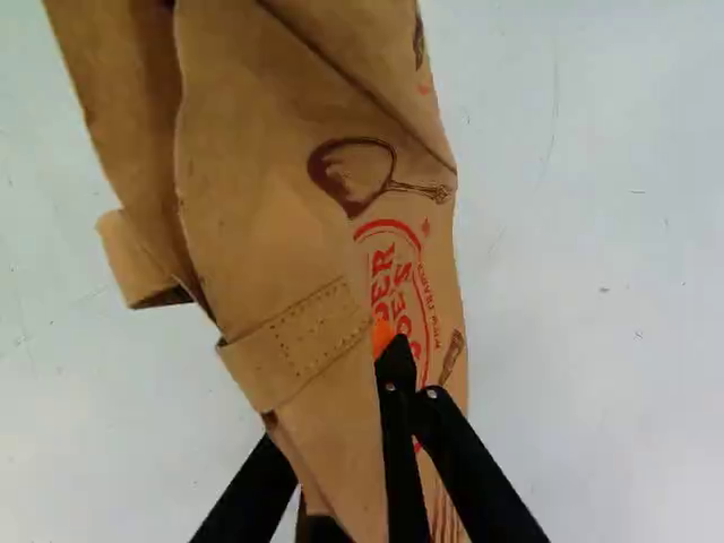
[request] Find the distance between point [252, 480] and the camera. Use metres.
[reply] Approx. 0.091 m.
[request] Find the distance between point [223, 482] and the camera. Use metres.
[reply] Approx. 0.346 m.
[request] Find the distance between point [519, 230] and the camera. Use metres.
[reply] Approx. 0.377 m.
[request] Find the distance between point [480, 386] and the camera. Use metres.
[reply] Approx. 0.384 m.
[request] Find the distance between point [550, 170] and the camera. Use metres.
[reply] Approx. 0.378 m.
